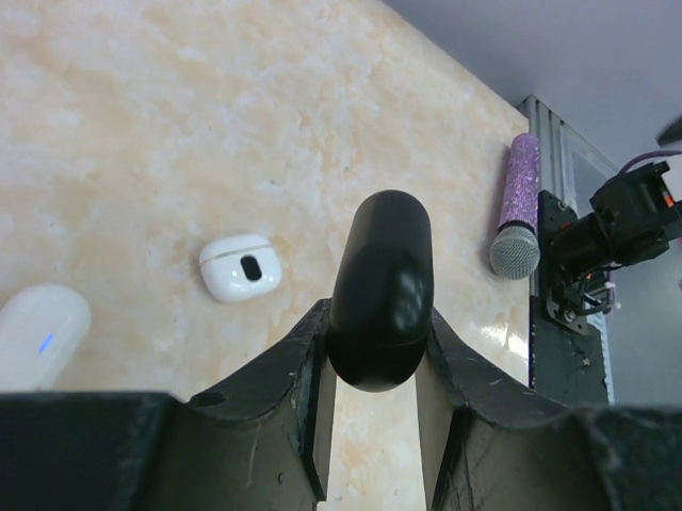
**The point at (476, 286) is it farther from camera than the point at (370, 27)? Answer yes or no.**
No

**Looking from the camera, how much further away is the point at (466, 204) than the point at (128, 248)?**
8.2 in

**What's the straight distance from the point at (151, 218) over to the point at (405, 357)?**
10.4 in

**Where along the depth axis is the point at (151, 218), counting from the camera?**
12.6 in

